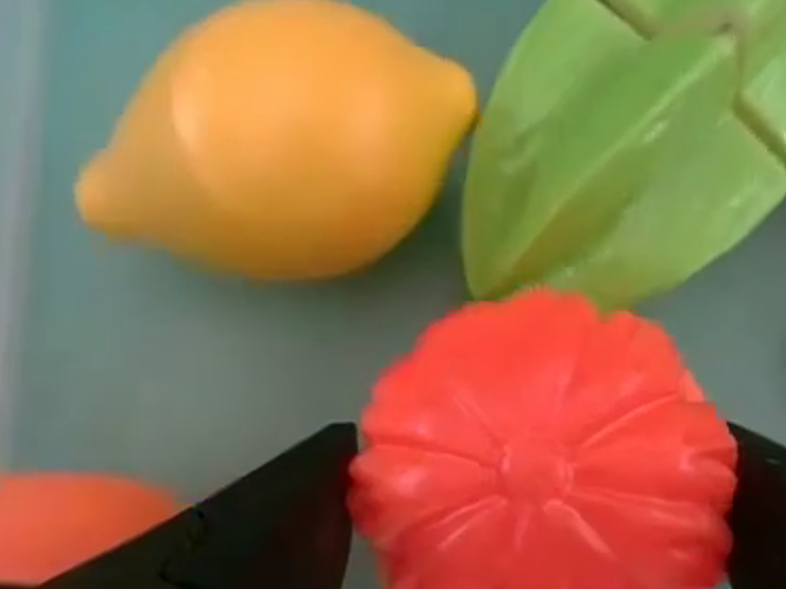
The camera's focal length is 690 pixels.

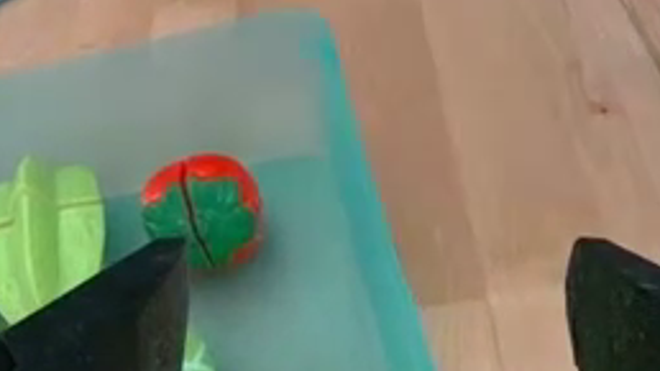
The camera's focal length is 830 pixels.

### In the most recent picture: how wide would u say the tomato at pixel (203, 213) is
Approximately 4.3 cm.

